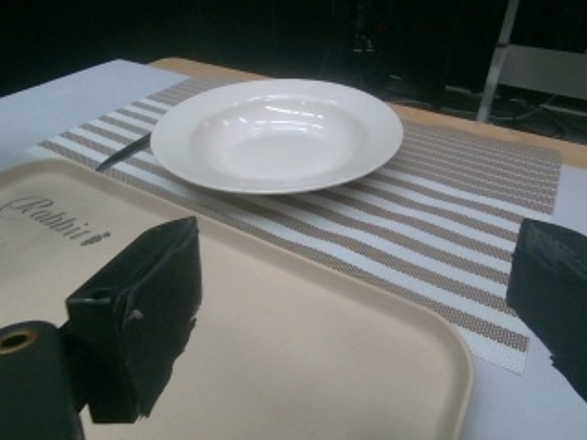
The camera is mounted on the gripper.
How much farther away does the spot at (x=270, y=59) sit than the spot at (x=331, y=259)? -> Roughly 1.320 m.
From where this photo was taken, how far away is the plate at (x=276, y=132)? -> Roughly 0.395 m.
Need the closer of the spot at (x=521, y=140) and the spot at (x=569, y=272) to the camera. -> The spot at (x=569, y=272).
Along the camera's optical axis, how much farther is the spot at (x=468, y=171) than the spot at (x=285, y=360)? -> Roughly 0.138 m.
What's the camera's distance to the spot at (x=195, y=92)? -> Roughly 0.503 m.
